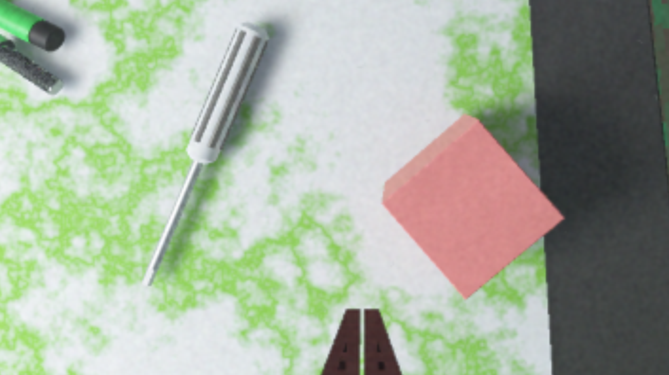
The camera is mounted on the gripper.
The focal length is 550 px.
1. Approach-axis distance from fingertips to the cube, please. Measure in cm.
8.2 cm
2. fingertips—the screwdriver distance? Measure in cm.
15.6 cm
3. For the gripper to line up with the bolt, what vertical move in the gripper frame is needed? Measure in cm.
Up by 5.3 cm
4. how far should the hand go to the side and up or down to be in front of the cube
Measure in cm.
Right by 4.5 cm and up by 0.1 cm
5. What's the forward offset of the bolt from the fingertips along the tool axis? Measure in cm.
15.1 cm
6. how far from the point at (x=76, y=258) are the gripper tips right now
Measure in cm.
22.0 cm
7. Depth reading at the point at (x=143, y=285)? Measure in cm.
29.5 cm
